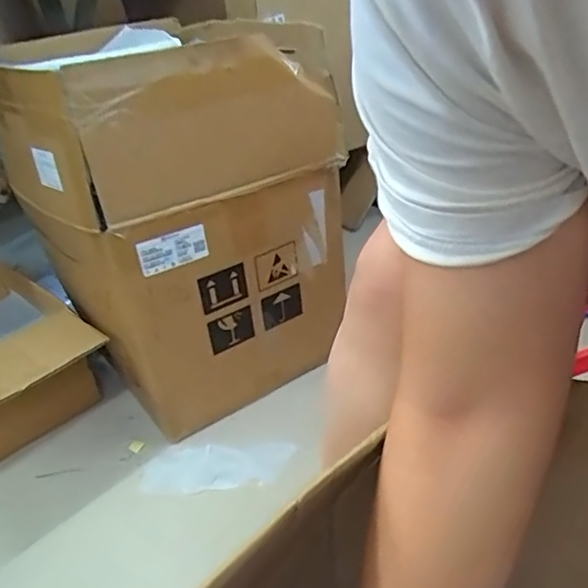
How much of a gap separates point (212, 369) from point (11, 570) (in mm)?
389

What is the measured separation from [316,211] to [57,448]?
58.9cm

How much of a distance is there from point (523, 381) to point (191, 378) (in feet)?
2.145

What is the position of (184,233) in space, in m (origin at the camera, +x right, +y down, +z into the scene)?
(-0.153, -0.084, 0.783)

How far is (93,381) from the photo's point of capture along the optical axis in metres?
1.015

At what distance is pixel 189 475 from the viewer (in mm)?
835

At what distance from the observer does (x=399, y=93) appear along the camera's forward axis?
229mm

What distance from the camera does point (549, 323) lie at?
10.93 inches

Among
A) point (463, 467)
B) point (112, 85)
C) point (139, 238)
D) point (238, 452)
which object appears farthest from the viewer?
point (238, 452)

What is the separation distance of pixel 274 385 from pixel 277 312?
0.135 metres

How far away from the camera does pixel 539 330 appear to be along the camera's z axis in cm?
27.8

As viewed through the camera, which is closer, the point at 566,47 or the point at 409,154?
the point at 566,47

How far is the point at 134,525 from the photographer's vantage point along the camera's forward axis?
2.505 ft

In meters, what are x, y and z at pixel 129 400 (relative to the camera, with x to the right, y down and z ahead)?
(-0.300, 0.195, 1.003)

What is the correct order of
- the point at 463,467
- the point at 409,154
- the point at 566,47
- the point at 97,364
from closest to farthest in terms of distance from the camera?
the point at 566,47
the point at 409,154
the point at 463,467
the point at 97,364

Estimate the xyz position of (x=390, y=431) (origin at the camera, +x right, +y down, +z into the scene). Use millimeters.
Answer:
(57, 81, 322)

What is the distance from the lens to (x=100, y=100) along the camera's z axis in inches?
26.04

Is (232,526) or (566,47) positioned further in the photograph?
(232,526)

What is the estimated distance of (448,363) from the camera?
292 mm

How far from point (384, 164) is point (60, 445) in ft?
2.805

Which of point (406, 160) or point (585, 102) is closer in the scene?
point (585, 102)

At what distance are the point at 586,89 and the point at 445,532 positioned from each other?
22.2 cm

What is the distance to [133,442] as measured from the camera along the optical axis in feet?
2.961
